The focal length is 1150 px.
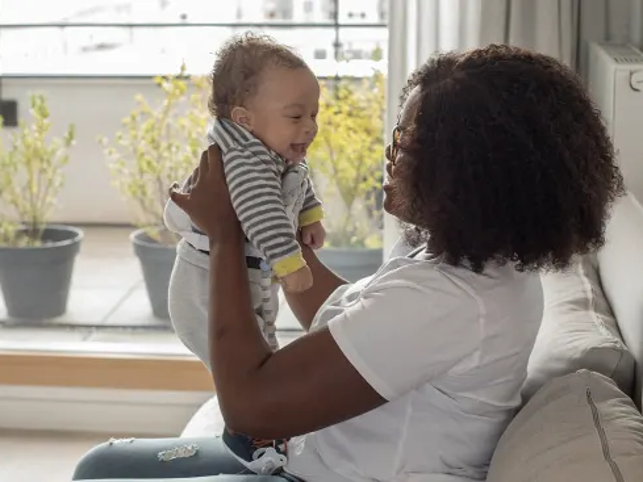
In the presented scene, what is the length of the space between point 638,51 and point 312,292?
1.09 meters

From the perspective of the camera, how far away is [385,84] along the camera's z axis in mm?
3087

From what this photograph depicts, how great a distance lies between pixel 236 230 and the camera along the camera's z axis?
1737 millimetres

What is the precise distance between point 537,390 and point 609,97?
1.00 m

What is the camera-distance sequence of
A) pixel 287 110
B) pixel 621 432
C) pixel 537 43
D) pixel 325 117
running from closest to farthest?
1. pixel 621 432
2. pixel 287 110
3. pixel 537 43
4. pixel 325 117

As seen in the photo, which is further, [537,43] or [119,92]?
[119,92]

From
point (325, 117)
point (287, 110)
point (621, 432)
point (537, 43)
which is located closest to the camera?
point (621, 432)

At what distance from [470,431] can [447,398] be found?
2.7 inches

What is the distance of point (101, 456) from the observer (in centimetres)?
189

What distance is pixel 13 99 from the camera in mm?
3474

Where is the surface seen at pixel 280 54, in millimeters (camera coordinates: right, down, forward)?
(-65, -300, 1852)

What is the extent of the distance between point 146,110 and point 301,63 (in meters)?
1.66

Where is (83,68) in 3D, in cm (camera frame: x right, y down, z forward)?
(-71, -51, 342)

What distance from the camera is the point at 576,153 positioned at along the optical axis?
1.42 m

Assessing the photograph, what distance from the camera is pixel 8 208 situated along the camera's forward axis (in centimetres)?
355

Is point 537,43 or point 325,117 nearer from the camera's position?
point 537,43

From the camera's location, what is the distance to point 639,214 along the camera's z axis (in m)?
2.04

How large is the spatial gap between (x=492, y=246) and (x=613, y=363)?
1.17 ft

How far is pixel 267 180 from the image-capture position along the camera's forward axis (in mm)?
1777

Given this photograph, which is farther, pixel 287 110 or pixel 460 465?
pixel 287 110

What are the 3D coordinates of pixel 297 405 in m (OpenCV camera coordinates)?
(-0.03, 0.21, 1.45)

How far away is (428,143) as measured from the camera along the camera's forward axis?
1.44m

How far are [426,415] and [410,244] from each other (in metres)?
0.33
